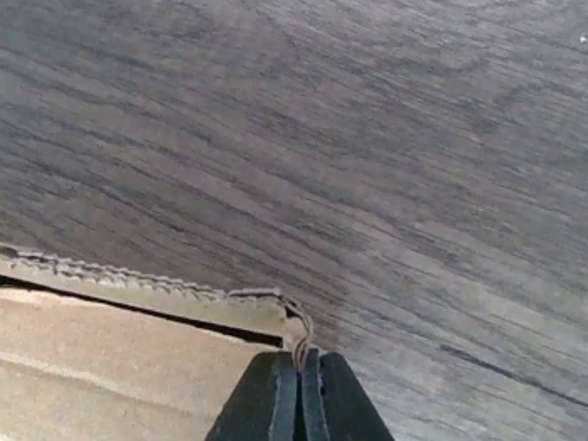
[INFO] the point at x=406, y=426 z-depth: 217 mm
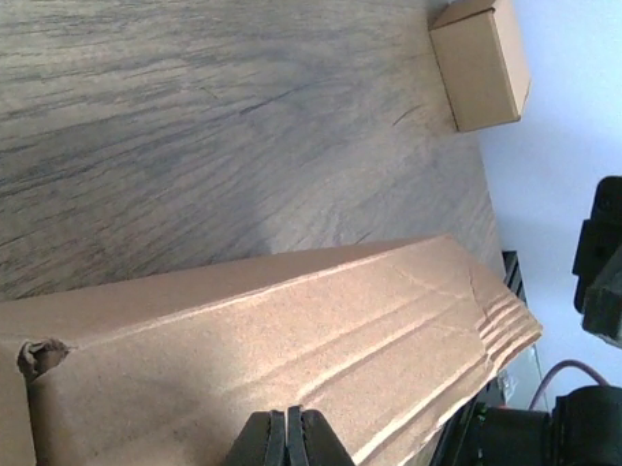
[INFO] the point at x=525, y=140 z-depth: 676 mm
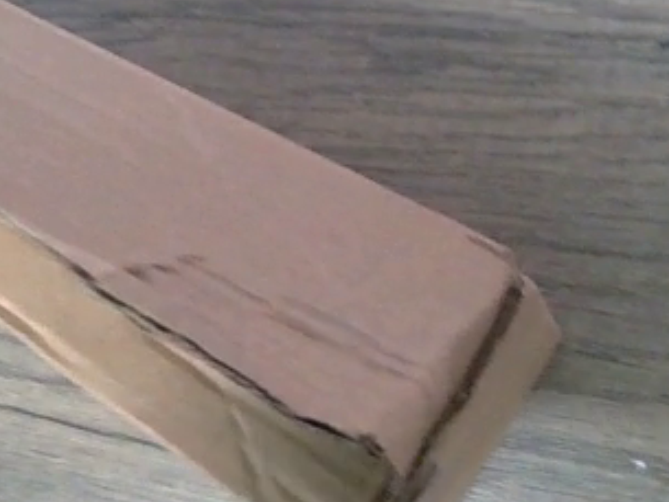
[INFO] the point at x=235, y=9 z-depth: 253 mm
